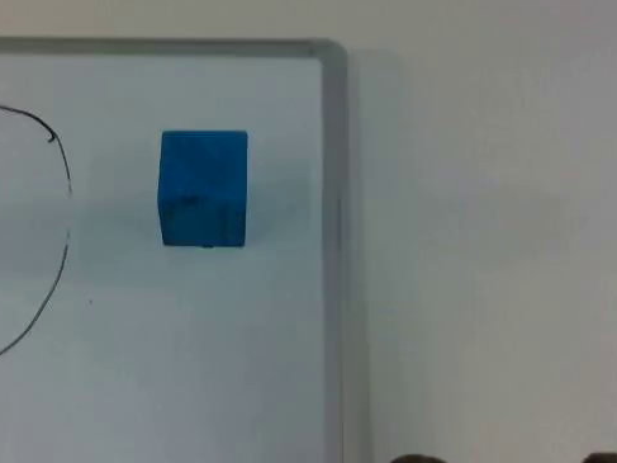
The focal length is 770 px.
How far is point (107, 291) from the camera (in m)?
0.449
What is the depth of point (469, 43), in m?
0.533
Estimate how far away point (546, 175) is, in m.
0.477
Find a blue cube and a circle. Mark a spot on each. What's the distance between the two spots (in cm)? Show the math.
Blue cube: at (204, 189), depth ≈ 41.7 cm
Circle: at (67, 228), depth ≈ 47.0 cm
Difference in the image plane ≈ 8.6 cm
Depth difference = 47.0 - 41.7 = 5.3 cm
Total distance = √(difference in the image plane² + depth difference²) = √(8.6² + 5.3²) = 10.1 cm
